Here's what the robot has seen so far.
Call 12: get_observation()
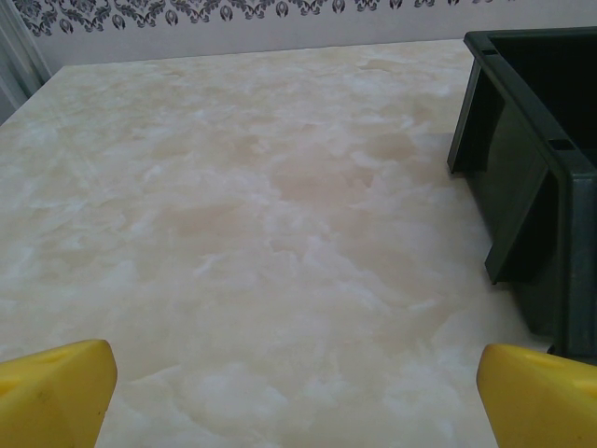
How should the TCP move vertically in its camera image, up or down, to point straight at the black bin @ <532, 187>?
up
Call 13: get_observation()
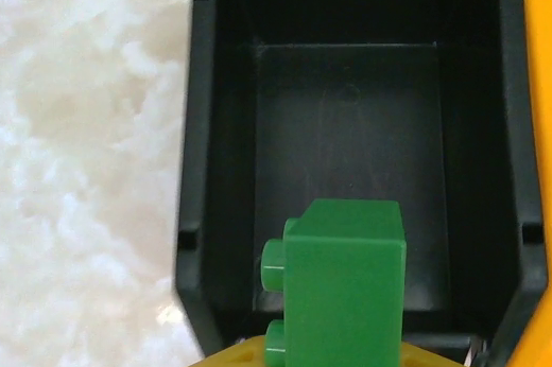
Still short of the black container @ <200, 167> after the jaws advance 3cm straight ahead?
Yes
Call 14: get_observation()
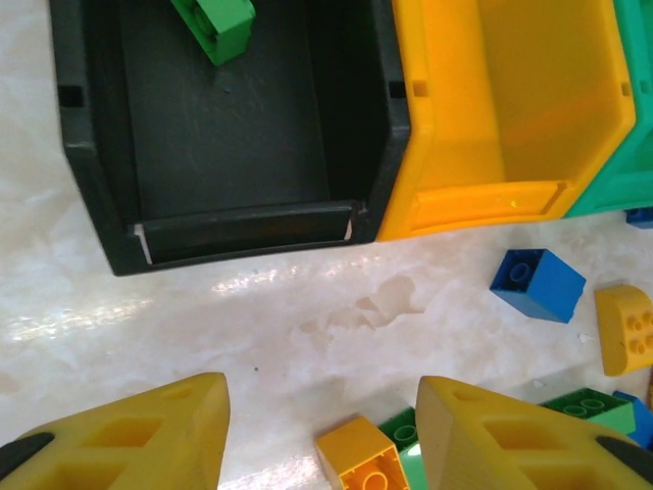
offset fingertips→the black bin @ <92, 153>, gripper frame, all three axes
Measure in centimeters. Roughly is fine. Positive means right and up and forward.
[-7, 4, 6]
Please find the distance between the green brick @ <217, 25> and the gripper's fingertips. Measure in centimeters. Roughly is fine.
17
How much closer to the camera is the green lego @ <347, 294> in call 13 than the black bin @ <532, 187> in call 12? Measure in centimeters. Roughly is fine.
8
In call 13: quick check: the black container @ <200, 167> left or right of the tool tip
left
